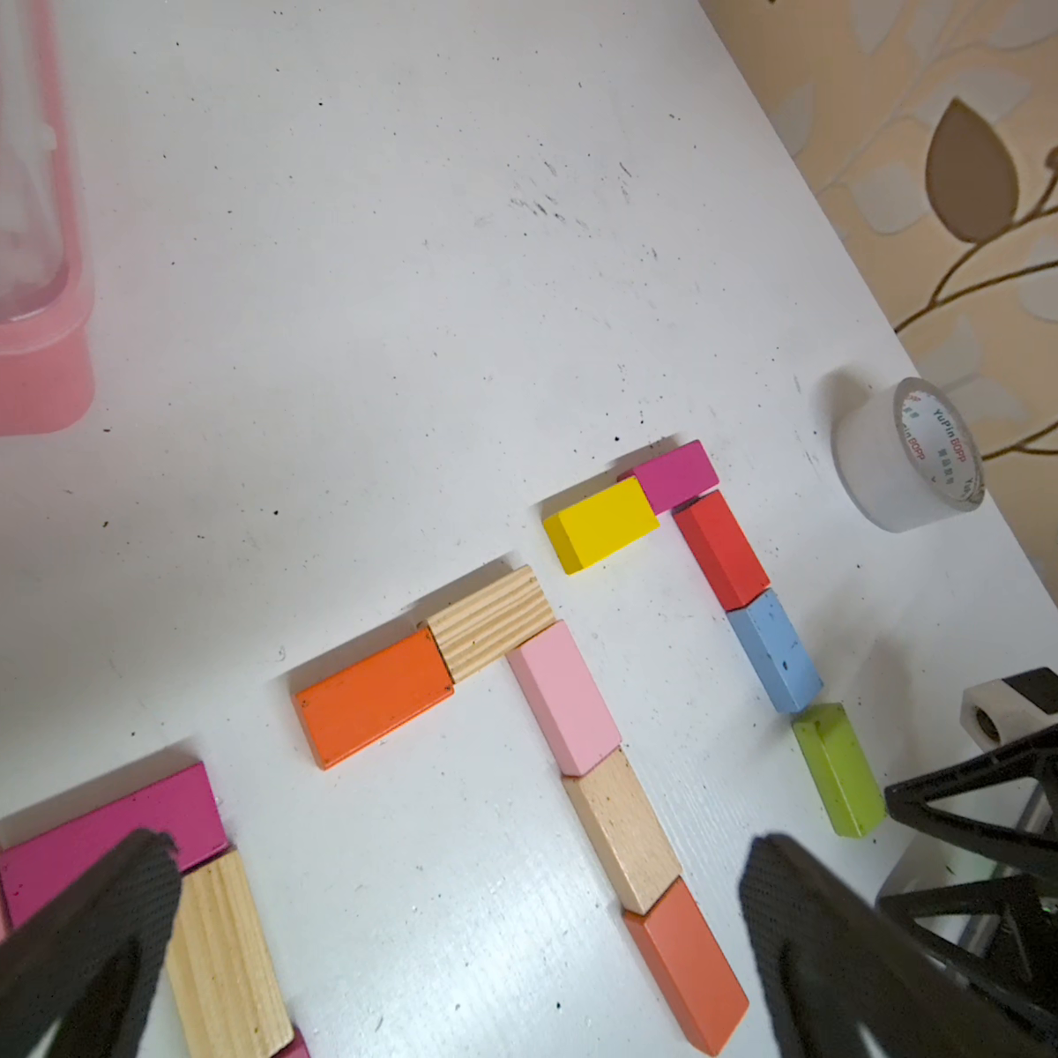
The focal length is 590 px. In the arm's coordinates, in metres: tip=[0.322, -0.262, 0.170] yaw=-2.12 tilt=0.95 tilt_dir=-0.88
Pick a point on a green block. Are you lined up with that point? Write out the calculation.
Green block: at (851, 795)
Spot straight below the gripper: (298, 826)
Offset right in the picture ≈ 0.296 m
Offset up in the picture ≈ 0.010 m
Picture right, in the arm's axes = (cos(yaw), sin(yaw)) = (cos(-2.12), sin(-2.12)) = (-0.522, -0.853)
Picture up, in the arm's axes = (-sin(yaw), cos(yaw)) = (0.853, -0.522)
Move = offset right × picture right + offset up × picture up = 0.296 × (-0.522, -0.853) + 0.010 × (0.853, -0.522) = (-0.146, -0.258) m
Target = tip + move = (0.322, -0.262) + (-0.146, -0.258) = (0.176, -0.520) m
Length of the move = √((-0.146)² + (-0.258)²) = 0.296 m
Lined up (within 0.02 m)? 0.296 ≥ 0.02, so no
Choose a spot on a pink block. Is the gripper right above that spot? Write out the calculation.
Pink block: at (551, 670)
Spot straight below the gripper: (298, 826)
Offset right in the picture ≈ 0.104 m
Offset up in the picture ≈ 0.059 m
Picture right, in the arm's axes = (cos(yaw), sin(yaw)) = (cos(-2.12), sin(-2.12)) = (-0.522, -0.853)
Picture up, in the arm's axes = (-sin(yaw), cos(yaw)) = (0.853, -0.522)
Move = offset right × picture right + offset up × picture up = 0.104 × (-0.522, -0.853) + 0.059 × (0.853, -0.522) = (-0.004, -0.120) m
Target = tip + move = (0.322, -0.262) + (-0.004, -0.120) = (0.318, -0.382) m
Length of the move = √((-0.004)² + (-0.120)²) = 0.120 m
Lined up (within 0.02 m)? 0.120 ≥ 0.02, so no
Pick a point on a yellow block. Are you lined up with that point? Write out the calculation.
Yellow block: at (610, 519)
Spot straight below the gripper: (298, 826)
Offset right in the picture ≈ 0.143 m
Offset up in the picture ≈ 0.134 m
Picture right, in the arm's axes = (cos(yaw), sin(yaw)) = (cos(-2.12), sin(-2.12)) = (-0.522, -0.853)
Picture up, in the arm's axes = (-sin(yaw), cos(yaw)) = (0.853, -0.522)
Move = offset right × picture right + offset up × picture up = 0.143 × (-0.522, -0.853) + 0.134 × (0.853, -0.522) = (0.040, -0.192) m
Target = tip + move = (0.322, -0.262) + (0.040, -0.192) = (0.362, -0.454) m
Length of the move = √(0.040² + (-0.192)²) = 0.196 m
Lined up (within 0.02 m)? 0.196 ≥ 0.02, so no
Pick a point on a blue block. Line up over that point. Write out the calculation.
Blue block: at (763, 626)
Spot straight below the gripper: (298, 826)
Offset right in the picture ≈ 0.246 m
Offset up in the picture ≈ 0.093 m
Picture right, in the arm's axes = (cos(yaw), sin(yaw)) = (cos(-2.12), sin(-2.12)) = (-0.522, -0.853)
Picture up, in the arm's axes = (-sin(yaw), cos(yaw)) = (0.853, -0.522)
Move = offset right × picture right + offset up × picture up = 0.246 × (-0.522, -0.853) + 0.093 × (0.853, -0.522) = (-0.049, -0.258) m
Target = tip + move = (0.322, -0.262) + (-0.049, -0.258) = (0.273, -0.520) m
Length of the move = √((-0.049)² + (-0.258)²) = 0.263 m
Lined up already (within 0.02 m)? 0.263 ≥ 0.02, so no
